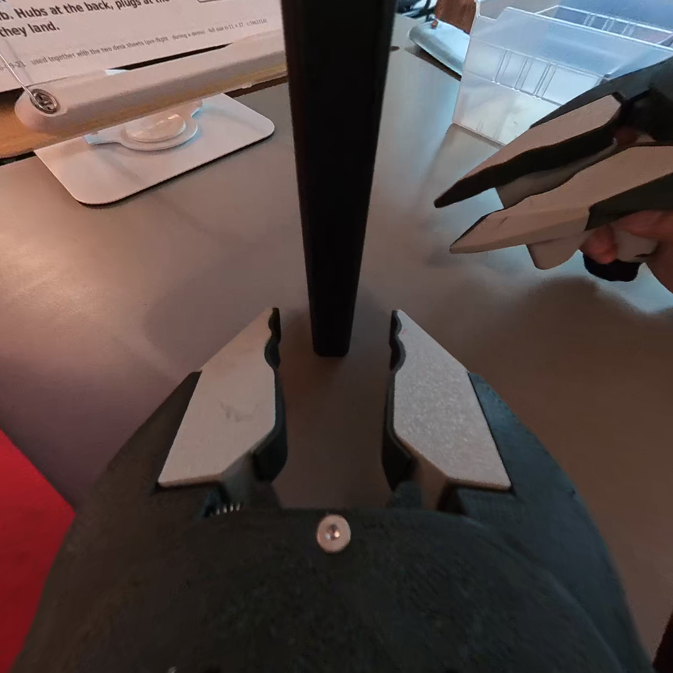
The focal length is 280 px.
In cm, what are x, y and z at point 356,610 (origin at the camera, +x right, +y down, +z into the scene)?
(0.3, 4.0, 4.1)

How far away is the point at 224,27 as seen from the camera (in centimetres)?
21.7

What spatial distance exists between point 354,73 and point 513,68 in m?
0.348

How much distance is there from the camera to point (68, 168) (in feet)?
0.927

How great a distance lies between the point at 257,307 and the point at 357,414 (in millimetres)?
106

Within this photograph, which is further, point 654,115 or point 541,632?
point 654,115

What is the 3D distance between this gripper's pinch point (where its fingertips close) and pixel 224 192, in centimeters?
20.9

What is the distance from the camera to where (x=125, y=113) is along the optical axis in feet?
0.648

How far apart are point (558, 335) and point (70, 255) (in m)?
0.382

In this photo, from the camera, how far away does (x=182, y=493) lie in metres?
0.060

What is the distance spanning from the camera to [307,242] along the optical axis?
0.108 m

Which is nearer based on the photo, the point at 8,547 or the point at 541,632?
the point at 541,632

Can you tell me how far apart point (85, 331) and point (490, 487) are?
248mm

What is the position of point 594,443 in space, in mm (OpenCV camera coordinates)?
(150, 62, 165)

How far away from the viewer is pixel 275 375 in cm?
9.2

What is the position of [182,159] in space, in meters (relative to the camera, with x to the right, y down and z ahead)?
(-0.162, -0.186, 0.298)

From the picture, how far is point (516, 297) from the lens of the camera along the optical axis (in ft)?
0.719

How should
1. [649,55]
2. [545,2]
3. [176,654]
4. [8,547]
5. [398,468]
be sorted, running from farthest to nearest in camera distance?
1. [545,2]
2. [649,55]
3. [8,547]
4. [398,468]
5. [176,654]

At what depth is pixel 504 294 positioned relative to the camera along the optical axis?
0.220 metres

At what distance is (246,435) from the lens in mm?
71

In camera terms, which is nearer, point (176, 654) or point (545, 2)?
point (176, 654)

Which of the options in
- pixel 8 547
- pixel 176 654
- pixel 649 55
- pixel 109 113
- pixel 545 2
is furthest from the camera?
pixel 545 2

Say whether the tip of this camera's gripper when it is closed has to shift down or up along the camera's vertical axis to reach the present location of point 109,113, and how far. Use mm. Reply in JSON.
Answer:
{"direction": "up", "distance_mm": 135}

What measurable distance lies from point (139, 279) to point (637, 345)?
36.9 centimetres

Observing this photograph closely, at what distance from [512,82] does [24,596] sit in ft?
1.696

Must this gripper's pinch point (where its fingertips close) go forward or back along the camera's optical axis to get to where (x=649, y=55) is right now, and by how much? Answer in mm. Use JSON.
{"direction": "forward", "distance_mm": 67}

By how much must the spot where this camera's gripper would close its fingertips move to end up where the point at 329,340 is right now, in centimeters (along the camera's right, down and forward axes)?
(-0.4, 1.8, 1.7)
